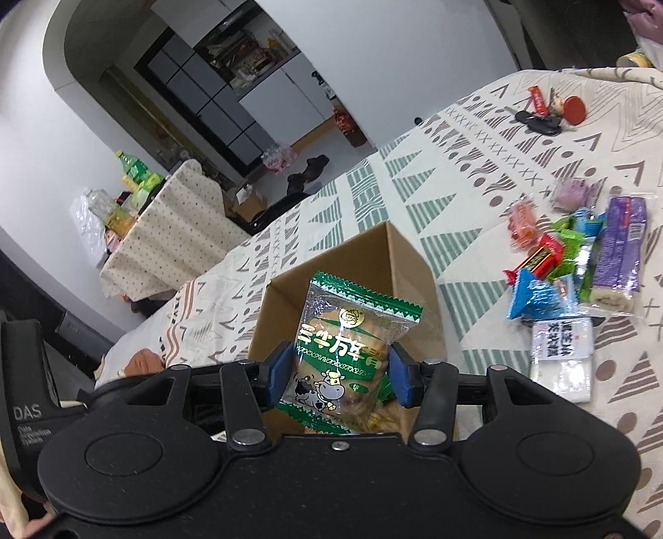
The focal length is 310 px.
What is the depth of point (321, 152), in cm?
217.6
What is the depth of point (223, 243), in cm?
100.2
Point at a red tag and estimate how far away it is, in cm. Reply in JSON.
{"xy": [539, 105], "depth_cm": 33.8}
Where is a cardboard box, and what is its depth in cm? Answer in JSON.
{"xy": [378, 259], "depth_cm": 29.0}
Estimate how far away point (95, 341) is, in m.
1.429
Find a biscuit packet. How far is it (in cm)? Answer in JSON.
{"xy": [348, 324], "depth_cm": 13.3}
